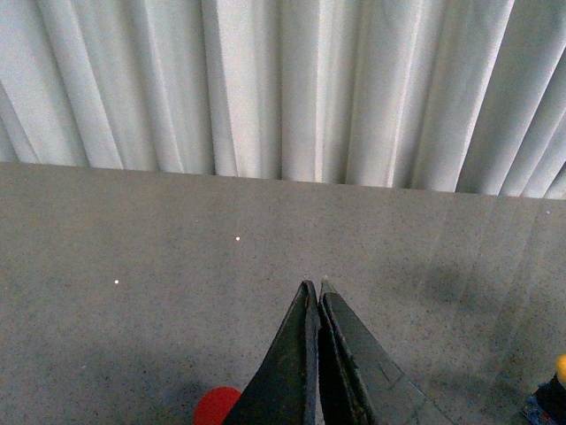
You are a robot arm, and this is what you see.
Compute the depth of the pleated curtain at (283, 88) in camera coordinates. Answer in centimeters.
61.0 cm
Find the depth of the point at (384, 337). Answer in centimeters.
38.3 cm
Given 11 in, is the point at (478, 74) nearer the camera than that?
no
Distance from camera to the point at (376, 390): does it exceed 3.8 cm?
yes
